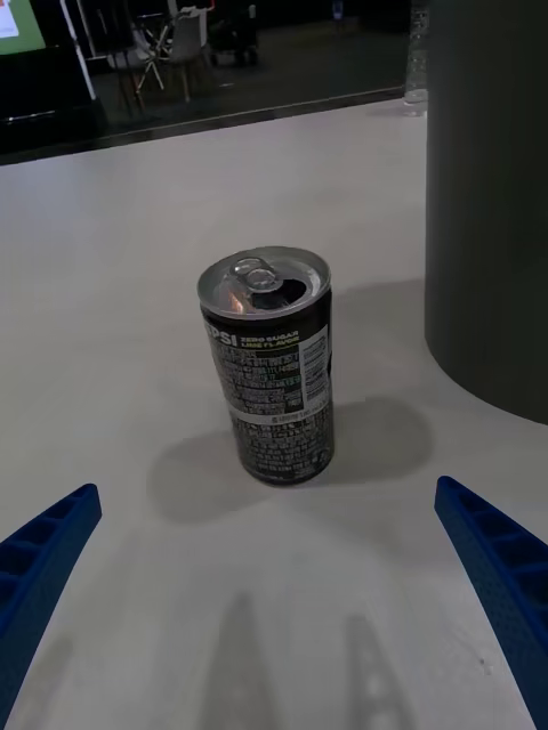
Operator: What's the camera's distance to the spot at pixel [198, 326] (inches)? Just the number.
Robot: 13.3
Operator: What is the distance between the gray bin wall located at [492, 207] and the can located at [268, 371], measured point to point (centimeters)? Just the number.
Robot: 11.5
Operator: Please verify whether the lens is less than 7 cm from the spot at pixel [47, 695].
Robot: No
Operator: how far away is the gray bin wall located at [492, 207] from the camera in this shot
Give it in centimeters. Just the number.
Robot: 18.4
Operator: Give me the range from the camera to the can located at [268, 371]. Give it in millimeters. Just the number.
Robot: 173
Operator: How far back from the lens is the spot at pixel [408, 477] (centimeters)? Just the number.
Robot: 22.1
